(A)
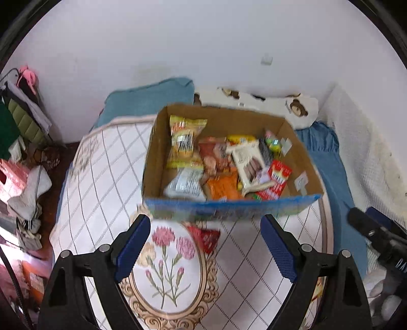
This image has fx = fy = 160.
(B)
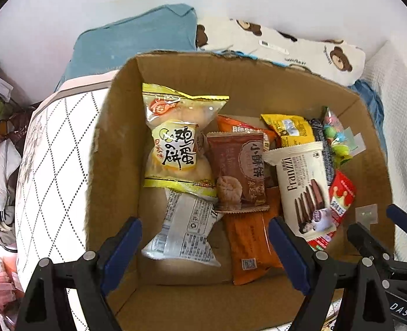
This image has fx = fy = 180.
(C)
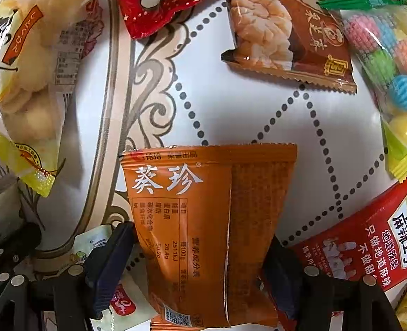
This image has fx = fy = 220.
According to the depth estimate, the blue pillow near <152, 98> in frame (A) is 0.965 m from the camera.
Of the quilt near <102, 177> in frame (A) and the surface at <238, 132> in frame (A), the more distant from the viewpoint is the surface at <238, 132> in frame (A).
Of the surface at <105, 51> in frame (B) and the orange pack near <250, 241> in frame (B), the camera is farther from the surface at <105, 51> in frame (B).
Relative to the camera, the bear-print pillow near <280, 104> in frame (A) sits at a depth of 0.996 m.
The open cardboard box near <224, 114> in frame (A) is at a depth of 0.368 m.
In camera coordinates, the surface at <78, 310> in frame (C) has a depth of 0.049 m.
